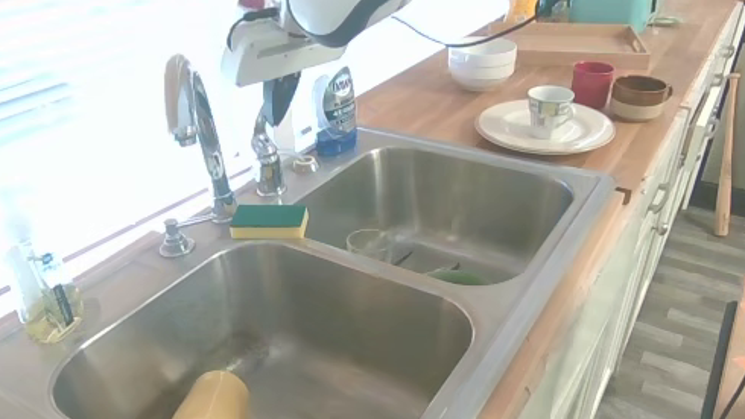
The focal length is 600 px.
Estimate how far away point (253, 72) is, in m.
0.765
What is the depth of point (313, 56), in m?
0.830
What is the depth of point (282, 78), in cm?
82.5
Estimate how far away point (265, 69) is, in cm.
77.7
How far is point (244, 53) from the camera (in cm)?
73.1
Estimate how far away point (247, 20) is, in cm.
71.4
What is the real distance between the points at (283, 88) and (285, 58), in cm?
6.1
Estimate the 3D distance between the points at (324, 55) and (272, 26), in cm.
11.3
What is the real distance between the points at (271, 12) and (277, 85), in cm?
11.4
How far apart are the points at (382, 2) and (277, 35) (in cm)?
20.8
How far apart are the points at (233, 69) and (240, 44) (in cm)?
3.4
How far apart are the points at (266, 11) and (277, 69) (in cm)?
8.1
